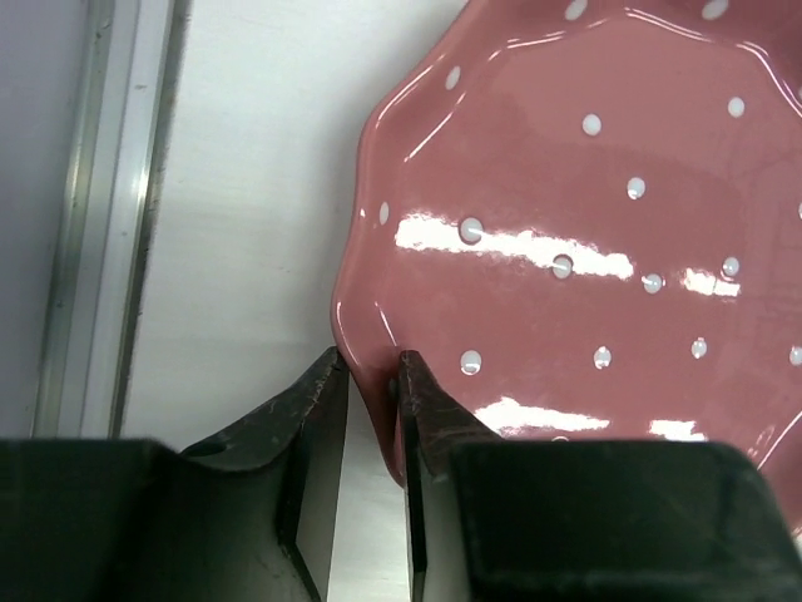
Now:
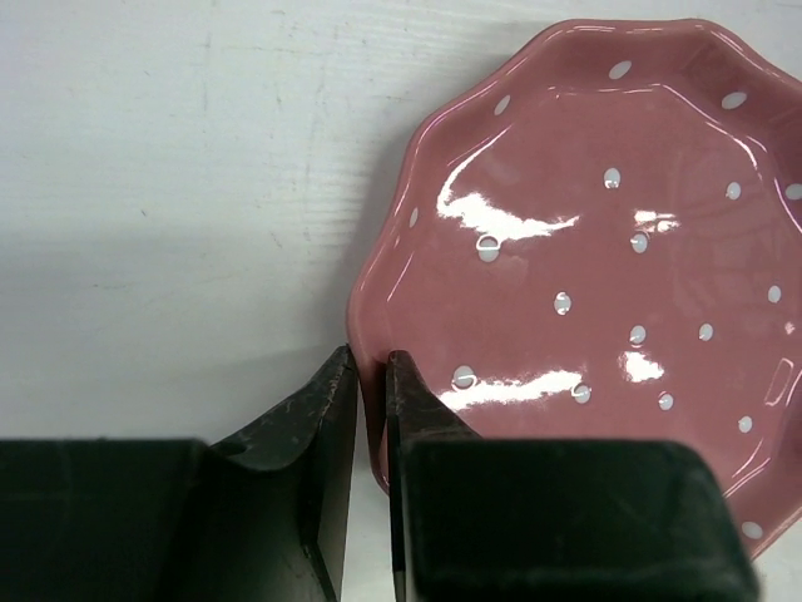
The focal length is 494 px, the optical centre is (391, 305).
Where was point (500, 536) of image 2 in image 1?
on the gripper
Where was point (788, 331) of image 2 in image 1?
out of view
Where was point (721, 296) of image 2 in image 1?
out of view
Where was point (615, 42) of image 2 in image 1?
out of view
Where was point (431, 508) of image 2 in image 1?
on the gripper
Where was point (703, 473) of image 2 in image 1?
on the gripper
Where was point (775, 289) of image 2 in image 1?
out of view
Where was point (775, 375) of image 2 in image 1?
out of view
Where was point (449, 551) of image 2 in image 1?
on the gripper
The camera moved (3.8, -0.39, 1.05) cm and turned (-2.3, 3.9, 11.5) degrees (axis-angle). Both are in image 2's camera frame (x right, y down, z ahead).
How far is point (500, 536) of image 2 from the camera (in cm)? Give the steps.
In image 1: it moves with the camera, so can't triangulate
Depth by eye ≈ 2.9 cm
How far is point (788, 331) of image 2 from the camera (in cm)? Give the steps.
In image 1: out of view, so can't triangulate
Depth by eye ≈ 18.1 cm
